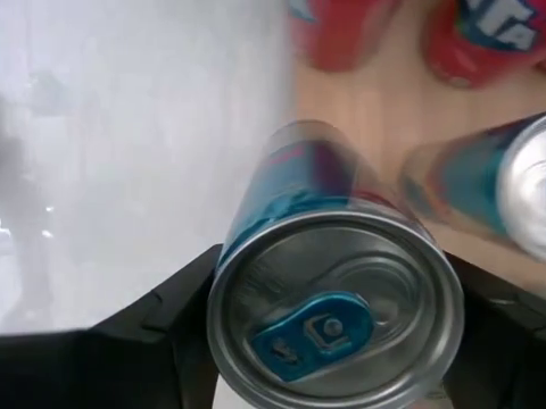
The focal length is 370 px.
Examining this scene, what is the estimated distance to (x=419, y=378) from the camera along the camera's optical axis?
0.246 ft

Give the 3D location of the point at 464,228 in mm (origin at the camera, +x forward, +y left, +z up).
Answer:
(165, -88, -11)

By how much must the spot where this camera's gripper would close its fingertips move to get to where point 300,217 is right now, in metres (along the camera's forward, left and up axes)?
(-0.038, 0.009, 0.016)

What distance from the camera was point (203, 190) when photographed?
0.999ft

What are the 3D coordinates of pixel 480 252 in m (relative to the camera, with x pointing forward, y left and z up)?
(0.244, -0.140, -0.033)

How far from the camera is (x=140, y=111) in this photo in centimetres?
30.5

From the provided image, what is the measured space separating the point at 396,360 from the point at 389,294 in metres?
0.015

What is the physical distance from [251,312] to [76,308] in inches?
11.92

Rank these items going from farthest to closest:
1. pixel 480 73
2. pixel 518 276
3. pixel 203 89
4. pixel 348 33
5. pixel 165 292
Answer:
1. pixel 203 89
2. pixel 518 276
3. pixel 480 73
4. pixel 348 33
5. pixel 165 292

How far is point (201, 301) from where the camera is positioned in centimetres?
7.5

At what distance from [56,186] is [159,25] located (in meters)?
0.160

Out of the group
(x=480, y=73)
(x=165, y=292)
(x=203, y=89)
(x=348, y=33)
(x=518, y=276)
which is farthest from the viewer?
(x=203, y=89)

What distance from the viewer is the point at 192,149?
303 mm

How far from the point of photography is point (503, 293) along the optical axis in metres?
0.077

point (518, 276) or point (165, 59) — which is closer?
point (518, 276)

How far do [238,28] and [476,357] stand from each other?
0.286 metres

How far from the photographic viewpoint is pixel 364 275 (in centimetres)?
7.3

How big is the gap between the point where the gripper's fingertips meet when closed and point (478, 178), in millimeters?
74

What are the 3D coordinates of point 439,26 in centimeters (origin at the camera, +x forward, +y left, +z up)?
(20.6, -9.5, 10.2)

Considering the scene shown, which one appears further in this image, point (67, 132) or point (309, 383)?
point (67, 132)

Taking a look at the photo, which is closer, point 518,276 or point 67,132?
point 518,276

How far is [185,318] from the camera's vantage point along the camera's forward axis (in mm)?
67

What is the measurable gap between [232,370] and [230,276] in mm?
20

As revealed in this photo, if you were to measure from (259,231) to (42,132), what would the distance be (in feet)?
1.035

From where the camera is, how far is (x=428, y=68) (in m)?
0.240

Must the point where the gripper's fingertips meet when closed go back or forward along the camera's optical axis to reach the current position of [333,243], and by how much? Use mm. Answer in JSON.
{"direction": "back", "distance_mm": 36}

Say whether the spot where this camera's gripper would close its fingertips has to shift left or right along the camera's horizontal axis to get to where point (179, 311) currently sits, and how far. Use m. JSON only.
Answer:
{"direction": "left", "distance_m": 0.031}
